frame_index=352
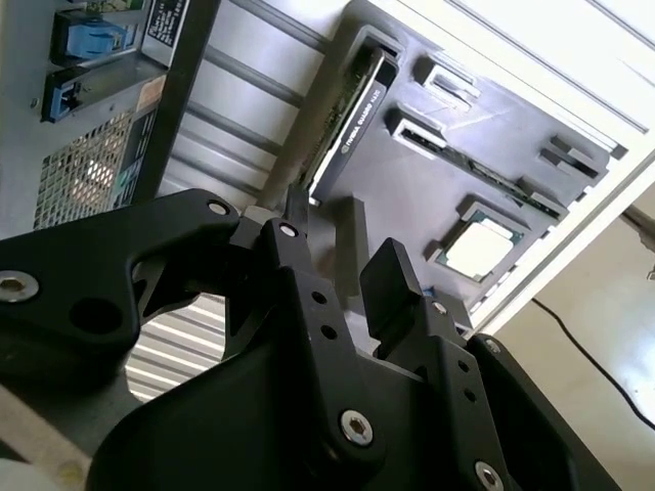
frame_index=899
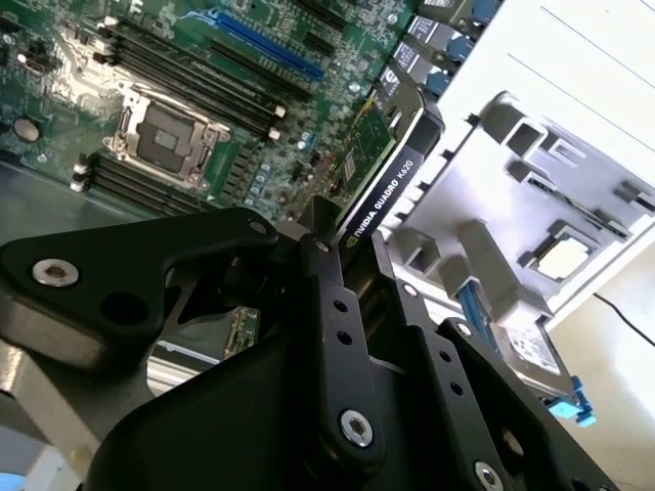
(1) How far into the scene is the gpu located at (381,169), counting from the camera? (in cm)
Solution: Roughly 12.6 centimeters
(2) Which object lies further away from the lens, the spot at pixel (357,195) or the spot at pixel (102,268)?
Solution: The spot at pixel (357,195)
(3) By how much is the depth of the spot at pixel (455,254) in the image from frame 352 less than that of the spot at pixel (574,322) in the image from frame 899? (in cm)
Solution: 134.2 centimeters
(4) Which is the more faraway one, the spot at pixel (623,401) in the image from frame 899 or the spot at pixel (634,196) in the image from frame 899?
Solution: The spot at pixel (623,401) in the image from frame 899
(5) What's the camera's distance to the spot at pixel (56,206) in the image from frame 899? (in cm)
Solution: Roughly 36.9 centimeters
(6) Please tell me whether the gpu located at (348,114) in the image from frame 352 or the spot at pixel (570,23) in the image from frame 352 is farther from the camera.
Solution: The spot at pixel (570,23) in the image from frame 352
